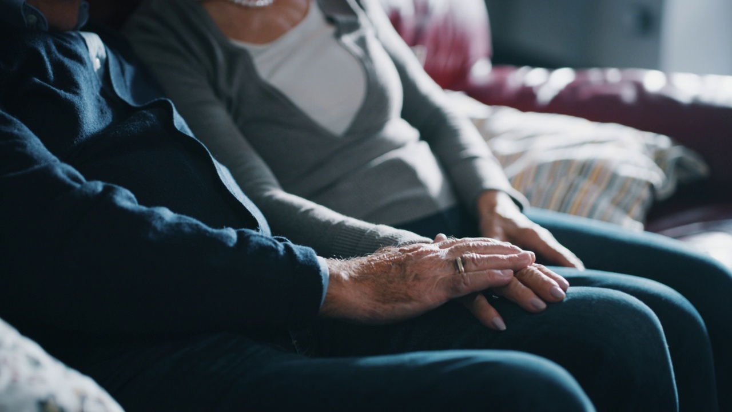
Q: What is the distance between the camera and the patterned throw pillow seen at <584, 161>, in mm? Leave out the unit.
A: 1112
